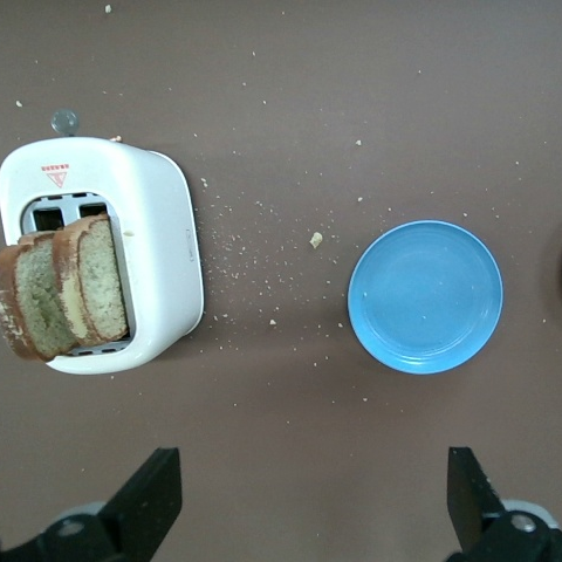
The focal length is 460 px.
To blur out the blue plate at (425, 292) for privacy, which half of the image can stay sharp, left or right?
(A) left
(B) right
(A)
Should the camera swing right or left to carry the white toaster away from the centre of the view?
(A) left
(B) right
(B)
Which half of the photo should I crop off to remove the white toaster, right or left?
(A) left
(B) right
(A)
If you covered the right half of this photo with your hand, would most of the blue plate at (425, 292) still be visible?
(A) yes
(B) no
(B)
